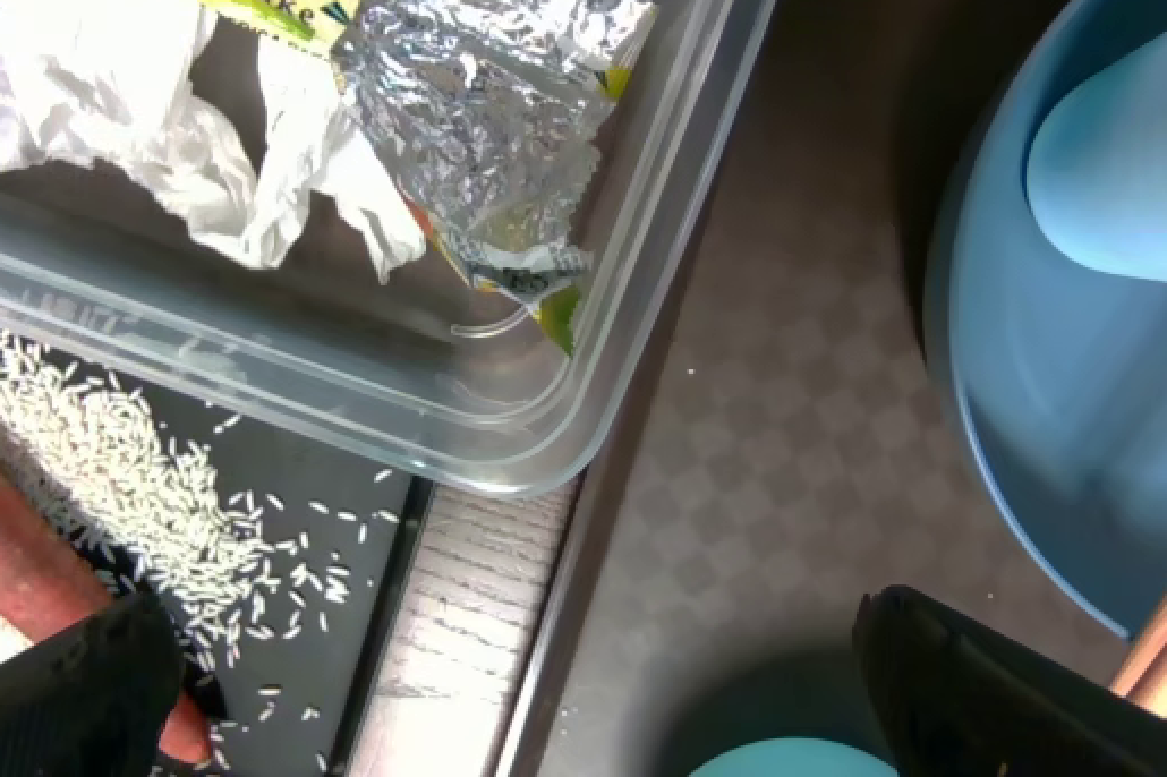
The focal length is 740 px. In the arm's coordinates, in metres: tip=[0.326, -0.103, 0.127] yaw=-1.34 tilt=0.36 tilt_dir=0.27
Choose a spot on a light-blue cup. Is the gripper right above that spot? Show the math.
Light-blue cup: at (1127, 180)
Spot straight below the gripper: (513, 436)
Offset right in the image ~ 0.139 m
Offset up in the image ~ 0.072 m
Image right, in the arm's axes = (cos(yaw), sin(yaw)) = (cos(-1.34), sin(-1.34)) = (0.229, -0.973)
Image up, in the arm's axes = (-sin(yaw), cos(yaw)) = (0.973, 0.229)
Move = offset right * image right + offset up * image up = 0.139 * (0.229, -0.973) + 0.072 * (0.973, 0.229) = (0.102, -0.119) m
Goal = tip + move = (0.326, -0.103) + (0.102, -0.119) = (0.428, -0.222) m
Length of the move = sqrt(0.102**2 + (-0.119)**2) = 0.157 m
Lined up (within 0.02 m)? 0.157 >= 0.02, so no
